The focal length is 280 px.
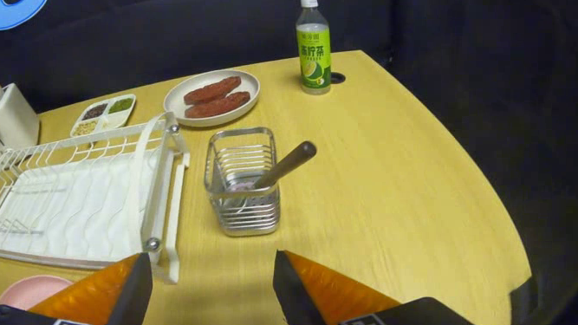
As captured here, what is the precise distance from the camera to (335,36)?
0.78 m

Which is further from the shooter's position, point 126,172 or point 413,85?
point 413,85

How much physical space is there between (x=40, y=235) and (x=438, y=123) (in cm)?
66.5

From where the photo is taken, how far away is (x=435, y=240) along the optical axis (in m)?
0.28

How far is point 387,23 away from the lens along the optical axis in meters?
0.79

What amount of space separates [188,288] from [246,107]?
349 millimetres

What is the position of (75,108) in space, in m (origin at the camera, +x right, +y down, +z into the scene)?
(-0.577, -0.169, 0.607)

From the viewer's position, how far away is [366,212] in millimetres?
324

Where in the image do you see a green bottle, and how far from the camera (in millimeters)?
(313, 46), 456 millimeters

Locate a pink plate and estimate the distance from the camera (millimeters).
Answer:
(32, 290), 220 millimeters

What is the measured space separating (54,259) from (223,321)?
22.9 cm

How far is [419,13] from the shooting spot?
681 millimetres

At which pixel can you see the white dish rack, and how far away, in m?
(67, 198), 0.348 m

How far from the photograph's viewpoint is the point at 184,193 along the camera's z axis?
36.7cm

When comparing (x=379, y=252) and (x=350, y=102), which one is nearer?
(x=379, y=252)

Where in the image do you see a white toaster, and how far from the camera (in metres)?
(4,120), 0.369 metres

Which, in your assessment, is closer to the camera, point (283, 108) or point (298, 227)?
point (298, 227)

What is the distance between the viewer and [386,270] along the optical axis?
0.27 meters

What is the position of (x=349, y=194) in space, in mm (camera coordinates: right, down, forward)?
(77, 45, 347)

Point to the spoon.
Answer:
(288,163)

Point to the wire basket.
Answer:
(243,180)

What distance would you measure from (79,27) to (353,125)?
73.0 centimetres

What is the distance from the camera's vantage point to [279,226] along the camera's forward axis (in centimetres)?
32.1
